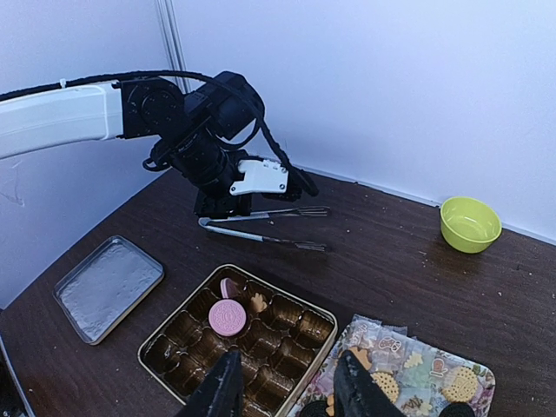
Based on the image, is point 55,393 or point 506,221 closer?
point 55,393

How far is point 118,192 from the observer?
671mm

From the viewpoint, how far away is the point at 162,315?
1.312 ft

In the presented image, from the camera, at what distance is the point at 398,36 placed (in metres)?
0.410

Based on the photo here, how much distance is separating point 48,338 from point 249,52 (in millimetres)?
689

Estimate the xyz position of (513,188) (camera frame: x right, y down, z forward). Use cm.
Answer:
(43.1, -3.3, 43.1)

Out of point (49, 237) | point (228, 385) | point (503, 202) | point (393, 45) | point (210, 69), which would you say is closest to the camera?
point (228, 385)

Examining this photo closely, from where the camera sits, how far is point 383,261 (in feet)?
1.444

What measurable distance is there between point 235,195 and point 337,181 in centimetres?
29.2

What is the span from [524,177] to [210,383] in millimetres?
578

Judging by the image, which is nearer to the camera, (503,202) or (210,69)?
(503,202)

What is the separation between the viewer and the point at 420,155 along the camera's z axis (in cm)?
51.5

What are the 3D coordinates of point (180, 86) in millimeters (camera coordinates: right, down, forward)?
(-280, -329, 732)

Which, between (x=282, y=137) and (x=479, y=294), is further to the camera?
(x=282, y=137)

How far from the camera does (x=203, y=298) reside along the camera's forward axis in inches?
14.40

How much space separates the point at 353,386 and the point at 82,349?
465 mm

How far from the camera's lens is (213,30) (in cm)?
59.2

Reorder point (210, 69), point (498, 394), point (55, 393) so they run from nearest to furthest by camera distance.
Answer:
point (498, 394)
point (55, 393)
point (210, 69)

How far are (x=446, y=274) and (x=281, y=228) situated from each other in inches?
11.43

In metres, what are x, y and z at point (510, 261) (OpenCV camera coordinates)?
(0.392, 0.095, 0.395)

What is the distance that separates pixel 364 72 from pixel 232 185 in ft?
1.042

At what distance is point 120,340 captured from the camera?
0.366 metres

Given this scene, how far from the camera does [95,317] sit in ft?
1.289
